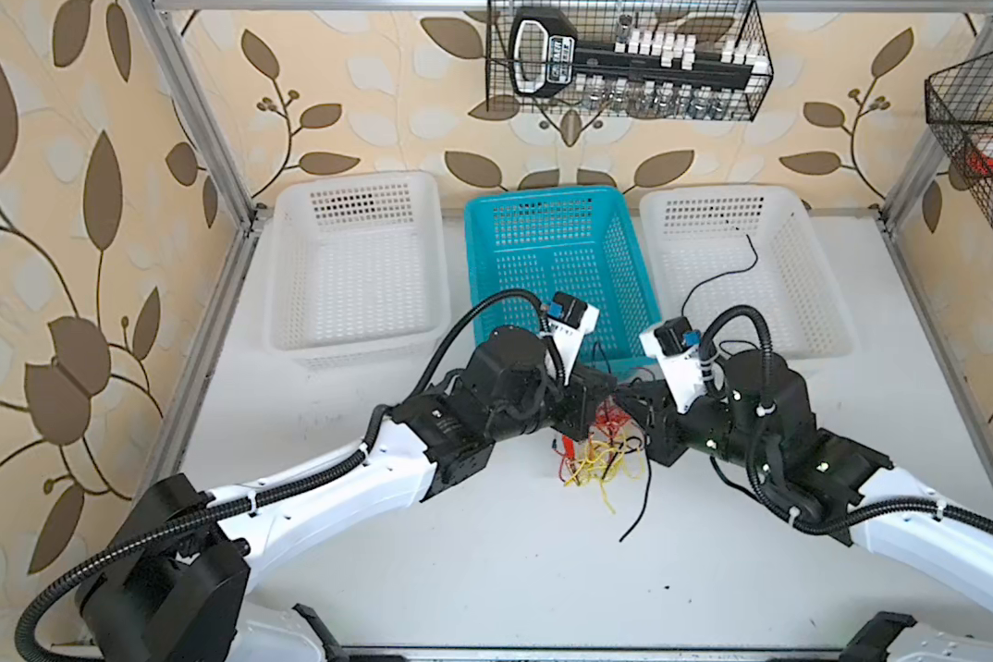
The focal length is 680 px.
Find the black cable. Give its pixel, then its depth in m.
(746, 269), 1.123 m
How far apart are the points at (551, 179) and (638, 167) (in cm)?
15.3
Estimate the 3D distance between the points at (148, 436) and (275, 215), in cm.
37.7
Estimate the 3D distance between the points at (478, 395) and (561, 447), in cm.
26.7
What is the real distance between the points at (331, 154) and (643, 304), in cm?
59.6
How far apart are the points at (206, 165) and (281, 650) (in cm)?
83.3
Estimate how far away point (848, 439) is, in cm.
61.3
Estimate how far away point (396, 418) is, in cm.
59.2
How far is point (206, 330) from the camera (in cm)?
113.0
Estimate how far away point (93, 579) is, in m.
0.45
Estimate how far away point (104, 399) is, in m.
0.88
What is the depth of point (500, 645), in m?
0.79
